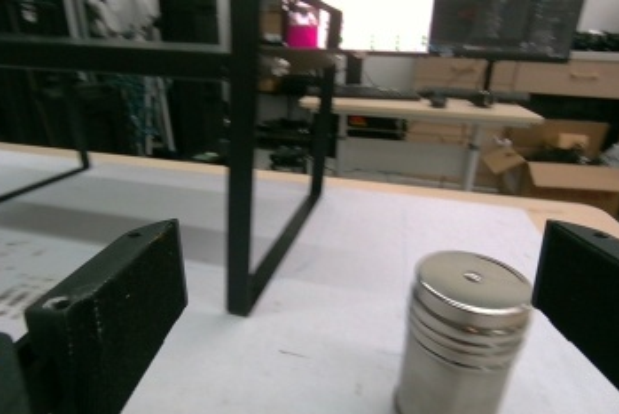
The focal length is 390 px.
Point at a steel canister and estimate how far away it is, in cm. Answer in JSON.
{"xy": [470, 306], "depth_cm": 12.2}
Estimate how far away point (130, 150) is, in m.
2.10
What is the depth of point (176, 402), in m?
0.17
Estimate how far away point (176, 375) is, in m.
0.19
